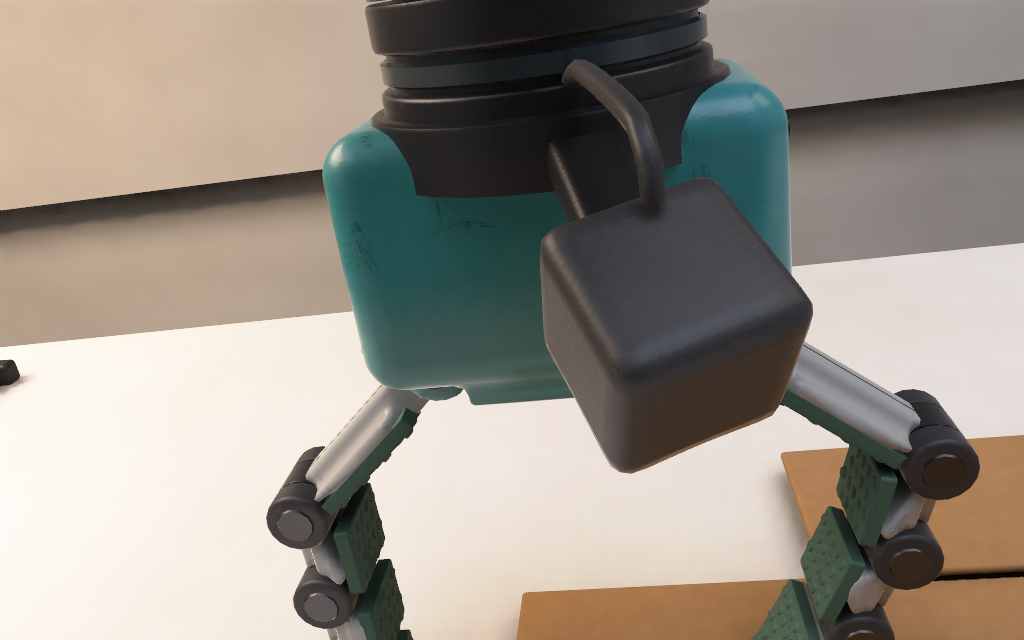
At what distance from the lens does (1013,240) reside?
41.86 inches

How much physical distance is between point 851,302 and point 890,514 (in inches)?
11.45

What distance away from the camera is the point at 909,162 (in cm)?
104.0

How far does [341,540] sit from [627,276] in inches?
5.26

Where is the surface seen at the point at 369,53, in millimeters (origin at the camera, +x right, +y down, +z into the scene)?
(-162, -303, 987)

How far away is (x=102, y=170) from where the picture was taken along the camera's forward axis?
107.5 cm

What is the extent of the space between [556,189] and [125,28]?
3.378 ft

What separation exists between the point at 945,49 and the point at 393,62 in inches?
36.94

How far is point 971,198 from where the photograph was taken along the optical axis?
104.9cm

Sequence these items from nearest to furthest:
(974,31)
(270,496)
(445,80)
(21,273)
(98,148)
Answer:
(445,80), (270,496), (974,31), (98,148), (21,273)

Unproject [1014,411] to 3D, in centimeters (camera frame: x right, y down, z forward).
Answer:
(19.7, 3.6, 33.9)

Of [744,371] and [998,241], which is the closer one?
[744,371]

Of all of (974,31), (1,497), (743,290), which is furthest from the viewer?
(974,31)

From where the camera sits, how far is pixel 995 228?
3.477 ft

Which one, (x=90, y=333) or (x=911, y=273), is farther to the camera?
(x=90, y=333)

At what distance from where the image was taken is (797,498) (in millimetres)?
293

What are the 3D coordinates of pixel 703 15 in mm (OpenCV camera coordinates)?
(35, -55, 157)

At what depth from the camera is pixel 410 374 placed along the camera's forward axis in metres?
0.17

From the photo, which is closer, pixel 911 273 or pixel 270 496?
pixel 270 496

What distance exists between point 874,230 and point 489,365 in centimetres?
102.4

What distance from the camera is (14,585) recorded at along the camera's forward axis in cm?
33.0

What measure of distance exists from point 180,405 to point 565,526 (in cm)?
24.8

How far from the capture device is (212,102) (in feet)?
3.37
